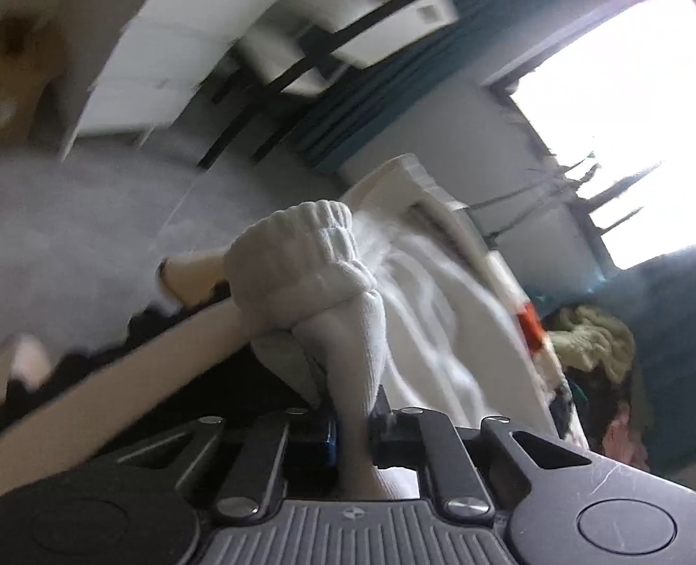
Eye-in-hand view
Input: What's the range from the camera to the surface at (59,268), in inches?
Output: 28.7
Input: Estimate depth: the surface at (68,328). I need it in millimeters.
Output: 688
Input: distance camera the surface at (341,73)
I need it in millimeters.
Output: 1360
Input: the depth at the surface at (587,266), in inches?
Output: 63.1
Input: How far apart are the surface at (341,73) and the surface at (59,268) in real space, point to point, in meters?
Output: 1.177
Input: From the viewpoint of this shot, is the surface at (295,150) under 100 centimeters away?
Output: no
